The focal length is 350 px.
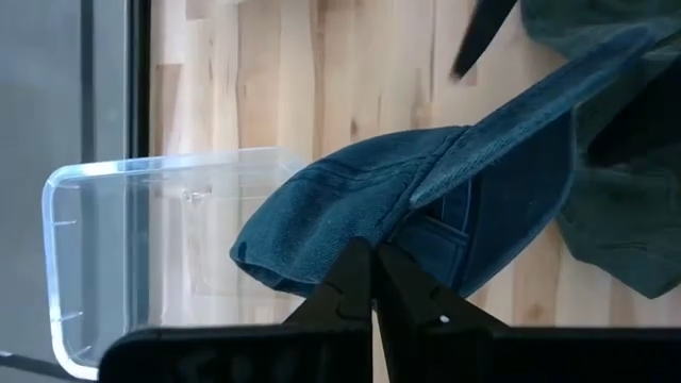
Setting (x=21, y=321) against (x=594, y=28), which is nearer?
(x=594, y=28)

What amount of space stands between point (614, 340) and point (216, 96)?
1.546 ft

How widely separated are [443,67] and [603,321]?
325 millimetres

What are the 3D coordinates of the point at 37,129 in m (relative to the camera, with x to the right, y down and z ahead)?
(-1.535, -0.331, 1.711)

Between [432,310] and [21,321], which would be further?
[21,321]

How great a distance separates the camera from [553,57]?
342 millimetres

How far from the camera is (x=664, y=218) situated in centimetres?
32.5

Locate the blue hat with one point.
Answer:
(427, 213)

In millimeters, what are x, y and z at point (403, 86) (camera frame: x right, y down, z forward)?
(68, -122, 387)

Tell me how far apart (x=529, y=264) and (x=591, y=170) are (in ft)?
0.387

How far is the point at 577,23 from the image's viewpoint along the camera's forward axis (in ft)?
1.045

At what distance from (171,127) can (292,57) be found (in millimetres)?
188

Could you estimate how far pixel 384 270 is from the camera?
3.30 inches

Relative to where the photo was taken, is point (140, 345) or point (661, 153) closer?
point (140, 345)

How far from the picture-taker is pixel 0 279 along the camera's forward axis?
5.813ft

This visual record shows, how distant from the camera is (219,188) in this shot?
0.475m

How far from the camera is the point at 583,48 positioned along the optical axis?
12.10 inches

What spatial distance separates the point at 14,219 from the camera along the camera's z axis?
1.749 meters
